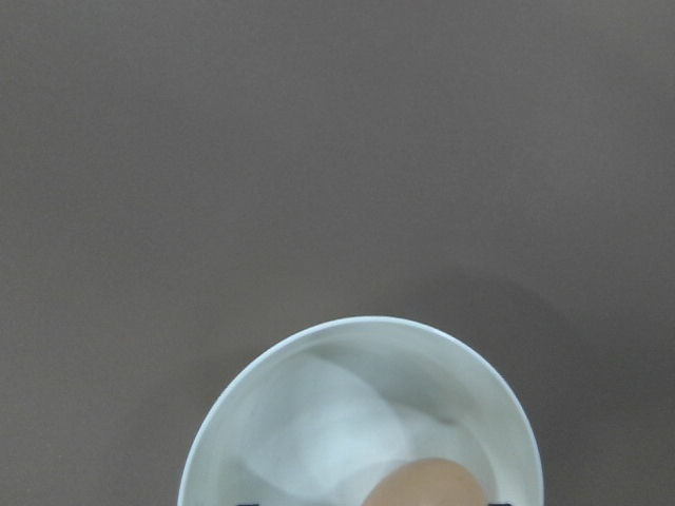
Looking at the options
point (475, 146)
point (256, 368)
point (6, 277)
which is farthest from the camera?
point (475, 146)

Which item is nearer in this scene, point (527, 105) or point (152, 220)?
point (152, 220)

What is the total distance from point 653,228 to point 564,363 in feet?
0.256

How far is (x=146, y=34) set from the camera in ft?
0.646

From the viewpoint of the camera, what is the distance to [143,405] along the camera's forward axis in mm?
187

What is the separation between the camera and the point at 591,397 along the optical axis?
217 mm

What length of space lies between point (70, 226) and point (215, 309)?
0.208 ft

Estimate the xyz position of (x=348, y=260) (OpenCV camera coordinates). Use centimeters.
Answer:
(0.4, 0.2, 20.3)

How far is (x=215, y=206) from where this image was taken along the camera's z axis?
196 mm

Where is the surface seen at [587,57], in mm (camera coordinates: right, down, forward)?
(117, -93, 230)

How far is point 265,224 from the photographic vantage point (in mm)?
199

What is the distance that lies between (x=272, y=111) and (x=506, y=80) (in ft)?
0.350

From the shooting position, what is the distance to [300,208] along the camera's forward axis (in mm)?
202

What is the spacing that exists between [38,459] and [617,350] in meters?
0.242

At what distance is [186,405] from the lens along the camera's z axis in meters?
0.189

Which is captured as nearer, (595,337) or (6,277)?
(6,277)

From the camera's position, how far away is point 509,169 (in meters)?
0.219

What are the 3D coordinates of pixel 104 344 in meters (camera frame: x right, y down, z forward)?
(-0.088, 0.034, 0.186)

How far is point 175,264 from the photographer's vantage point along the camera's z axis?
19.2cm

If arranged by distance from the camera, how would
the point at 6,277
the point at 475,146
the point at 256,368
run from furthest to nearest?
1. the point at 475,146
2. the point at 6,277
3. the point at 256,368

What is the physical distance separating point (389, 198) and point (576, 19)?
12.7 cm
